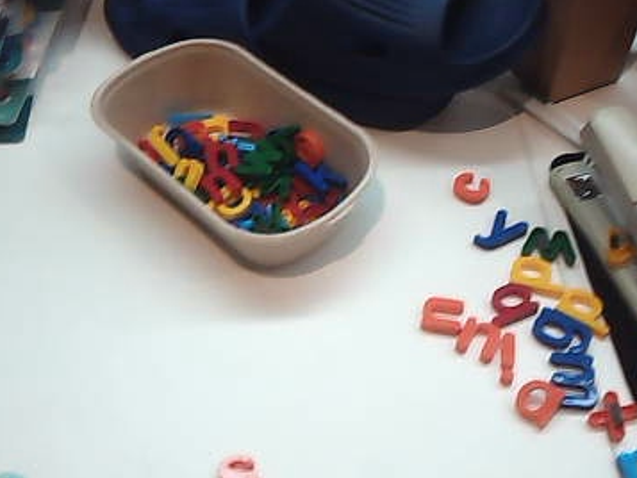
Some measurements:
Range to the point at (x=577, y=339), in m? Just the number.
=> 0.460
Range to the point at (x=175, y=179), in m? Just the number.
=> 0.477
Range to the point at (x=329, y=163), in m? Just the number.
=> 0.527
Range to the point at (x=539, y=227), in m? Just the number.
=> 0.507
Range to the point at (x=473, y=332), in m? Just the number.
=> 0.457
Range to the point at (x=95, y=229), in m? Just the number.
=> 0.517
